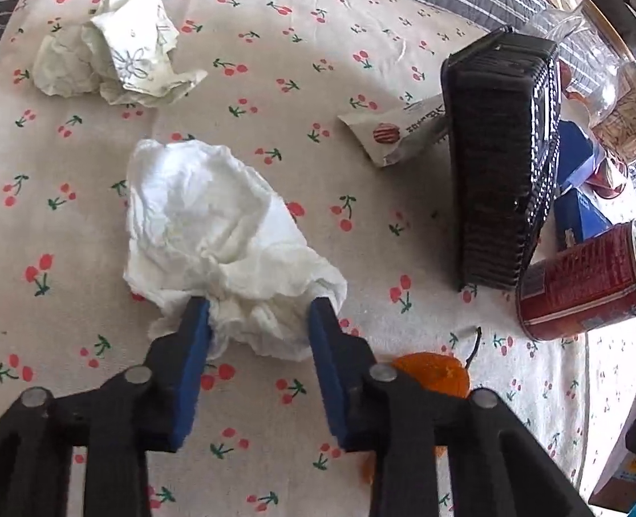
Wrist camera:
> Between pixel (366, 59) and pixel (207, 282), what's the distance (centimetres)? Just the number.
18.2
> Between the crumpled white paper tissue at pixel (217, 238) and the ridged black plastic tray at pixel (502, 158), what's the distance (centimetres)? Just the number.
10.9
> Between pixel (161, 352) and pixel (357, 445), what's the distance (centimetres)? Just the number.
5.5
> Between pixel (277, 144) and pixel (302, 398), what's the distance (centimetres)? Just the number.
11.5
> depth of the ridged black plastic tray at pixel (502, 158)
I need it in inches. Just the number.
4.6
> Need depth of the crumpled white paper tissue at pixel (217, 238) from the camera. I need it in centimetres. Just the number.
11.6
